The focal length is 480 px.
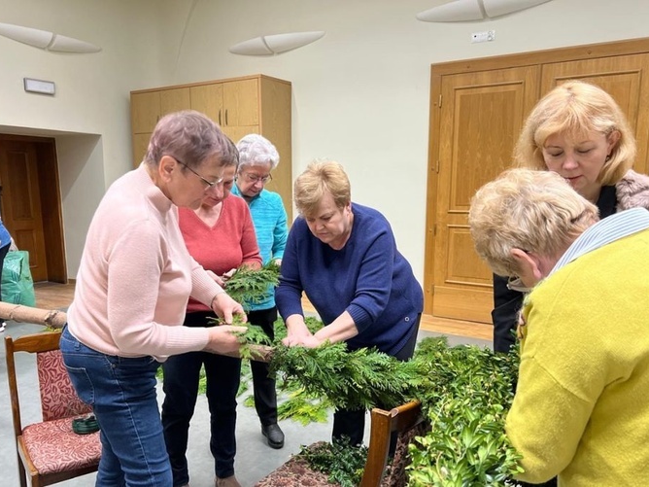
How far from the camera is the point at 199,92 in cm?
581

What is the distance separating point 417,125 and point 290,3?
2223mm

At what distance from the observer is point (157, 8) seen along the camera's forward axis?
22.1ft

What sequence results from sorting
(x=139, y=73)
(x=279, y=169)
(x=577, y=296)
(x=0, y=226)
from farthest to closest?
(x=139, y=73) > (x=279, y=169) > (x=0, y=226) > (x=577, y=296)

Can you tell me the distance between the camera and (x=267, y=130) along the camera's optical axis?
17.8 feet

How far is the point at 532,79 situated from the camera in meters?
4.26

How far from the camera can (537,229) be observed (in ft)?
2.98

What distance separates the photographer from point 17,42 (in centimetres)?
554

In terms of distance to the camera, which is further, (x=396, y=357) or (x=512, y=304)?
(x=396, y=357)

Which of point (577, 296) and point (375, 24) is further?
point (375, 24)

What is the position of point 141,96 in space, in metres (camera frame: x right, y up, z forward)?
(-2.44, 1.95, 6.39)

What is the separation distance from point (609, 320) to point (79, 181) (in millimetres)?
7222

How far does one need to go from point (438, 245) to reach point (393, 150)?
113 centimetres

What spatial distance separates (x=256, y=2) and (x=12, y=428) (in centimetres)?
517

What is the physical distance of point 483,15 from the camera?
4.46 m

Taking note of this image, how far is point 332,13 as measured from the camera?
5308 mm

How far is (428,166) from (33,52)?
4.82m

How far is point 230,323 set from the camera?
1.54 meters

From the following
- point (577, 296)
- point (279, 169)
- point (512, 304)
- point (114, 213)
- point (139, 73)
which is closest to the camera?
point (577, 296)

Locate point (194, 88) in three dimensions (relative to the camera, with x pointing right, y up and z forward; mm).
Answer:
(-1584, 1888, 5847)

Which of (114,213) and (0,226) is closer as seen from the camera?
(114,213)

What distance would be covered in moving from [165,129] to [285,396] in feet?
8.30

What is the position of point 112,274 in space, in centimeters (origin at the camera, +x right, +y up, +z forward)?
(-50, -7, 113)
